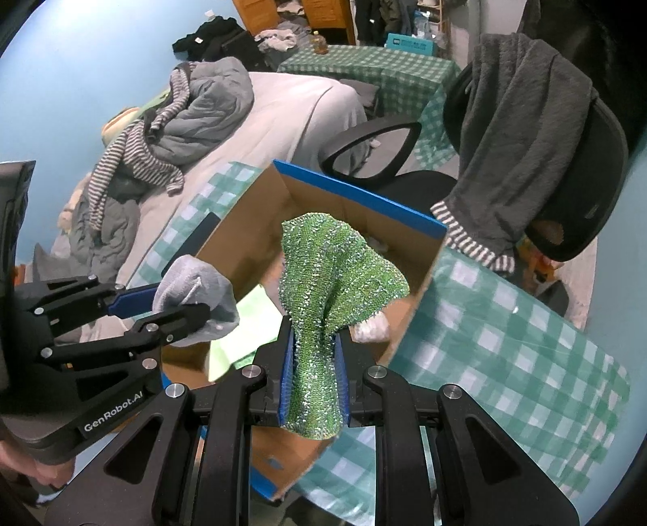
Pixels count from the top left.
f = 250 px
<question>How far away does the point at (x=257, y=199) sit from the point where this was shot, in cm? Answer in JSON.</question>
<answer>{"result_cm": 30.6}</answer>
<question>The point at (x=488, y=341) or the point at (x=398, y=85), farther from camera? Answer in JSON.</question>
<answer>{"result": "point at (x=398, y=85)"}</answer>
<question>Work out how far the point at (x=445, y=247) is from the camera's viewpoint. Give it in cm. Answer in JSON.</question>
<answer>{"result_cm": 30.5}</answer>
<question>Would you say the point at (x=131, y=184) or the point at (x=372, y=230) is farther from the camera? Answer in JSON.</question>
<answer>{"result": "point at (x=131, y=184)"}</answer>
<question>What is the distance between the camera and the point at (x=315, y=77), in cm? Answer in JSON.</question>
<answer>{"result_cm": 101.1}</answer>
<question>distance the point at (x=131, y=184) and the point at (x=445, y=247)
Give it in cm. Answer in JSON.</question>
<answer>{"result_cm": 120.3}</answer>
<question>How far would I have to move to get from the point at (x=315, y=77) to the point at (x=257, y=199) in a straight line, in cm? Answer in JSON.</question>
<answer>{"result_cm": 111.3}</answer>
